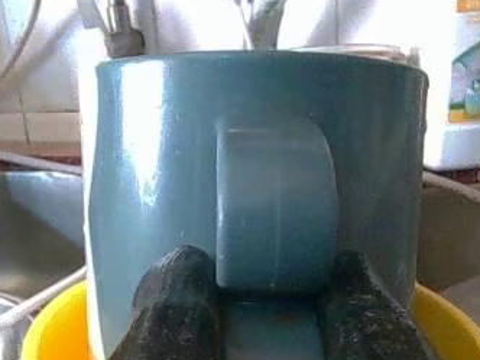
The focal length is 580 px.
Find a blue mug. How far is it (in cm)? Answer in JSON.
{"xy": [256, 208], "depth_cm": 8.0}
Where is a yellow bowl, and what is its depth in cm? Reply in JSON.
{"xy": [451, 340], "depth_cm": 14.7}
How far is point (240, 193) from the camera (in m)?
0.081
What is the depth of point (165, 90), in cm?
10.7
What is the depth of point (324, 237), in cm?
8.0
